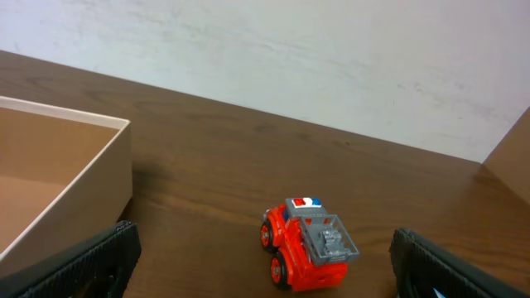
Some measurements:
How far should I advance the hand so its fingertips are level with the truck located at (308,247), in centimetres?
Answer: 10.1 cm
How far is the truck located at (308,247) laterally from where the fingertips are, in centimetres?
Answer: Right: 3.9 cm
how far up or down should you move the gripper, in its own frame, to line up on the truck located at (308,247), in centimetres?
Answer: Down: 10.2 cm
